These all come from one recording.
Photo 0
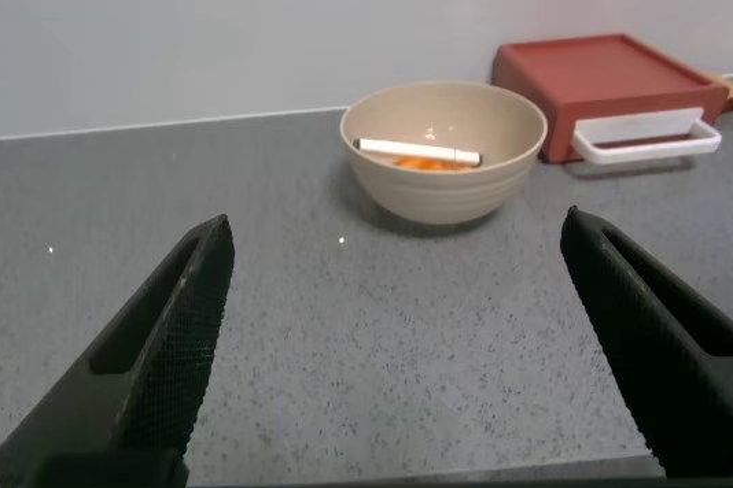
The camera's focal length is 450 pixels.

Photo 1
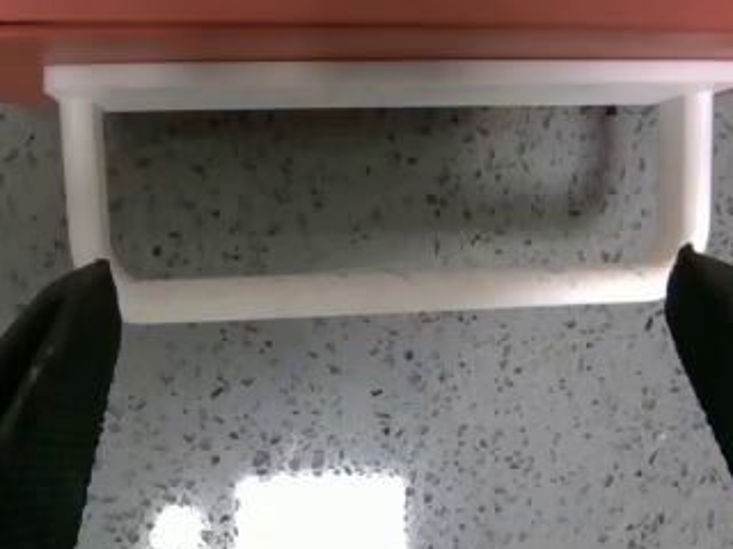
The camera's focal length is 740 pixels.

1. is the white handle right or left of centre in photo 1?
left
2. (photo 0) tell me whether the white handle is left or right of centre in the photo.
right
